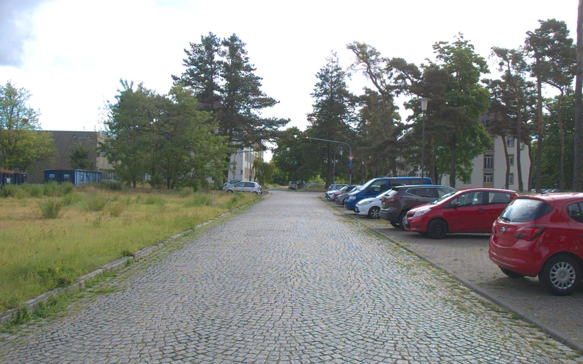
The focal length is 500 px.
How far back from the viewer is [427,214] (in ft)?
49.7

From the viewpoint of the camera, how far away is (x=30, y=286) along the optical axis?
6883 mm

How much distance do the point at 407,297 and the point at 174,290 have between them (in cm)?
338

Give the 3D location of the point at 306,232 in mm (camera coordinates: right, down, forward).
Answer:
(484, 1546, 16310)

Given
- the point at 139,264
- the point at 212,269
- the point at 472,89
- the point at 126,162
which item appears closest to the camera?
the point at 212,269

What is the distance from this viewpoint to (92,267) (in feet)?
27.7

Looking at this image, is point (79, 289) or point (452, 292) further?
point (452, 292)

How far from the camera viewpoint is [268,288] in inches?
292

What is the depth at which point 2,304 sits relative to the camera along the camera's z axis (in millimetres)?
5913

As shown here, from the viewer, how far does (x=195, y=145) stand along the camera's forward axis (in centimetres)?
4650

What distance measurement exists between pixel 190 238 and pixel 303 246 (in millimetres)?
3811

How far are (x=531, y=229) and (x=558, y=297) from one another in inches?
40.4

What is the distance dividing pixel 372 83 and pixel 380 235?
2135 inches

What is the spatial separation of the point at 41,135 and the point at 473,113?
61.6m

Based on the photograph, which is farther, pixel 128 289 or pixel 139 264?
pixel 139 264

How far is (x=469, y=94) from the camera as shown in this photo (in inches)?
2391

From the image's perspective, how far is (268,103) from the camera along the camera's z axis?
73.1 metres

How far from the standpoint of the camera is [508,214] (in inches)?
344

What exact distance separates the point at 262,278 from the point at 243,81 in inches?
2390

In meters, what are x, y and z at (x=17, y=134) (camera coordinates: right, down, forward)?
(-38.75, -6.42, 71.48)

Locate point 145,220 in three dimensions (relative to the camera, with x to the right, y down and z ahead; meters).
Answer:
(-5.20, 1.33, 18.02)

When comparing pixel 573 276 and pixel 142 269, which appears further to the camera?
pixel 142 269

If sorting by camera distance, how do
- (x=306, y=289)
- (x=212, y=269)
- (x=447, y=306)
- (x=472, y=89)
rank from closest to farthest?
(x=447, y=306), (x=306, y=289), (x=212, y=269), (x=472, y=89)
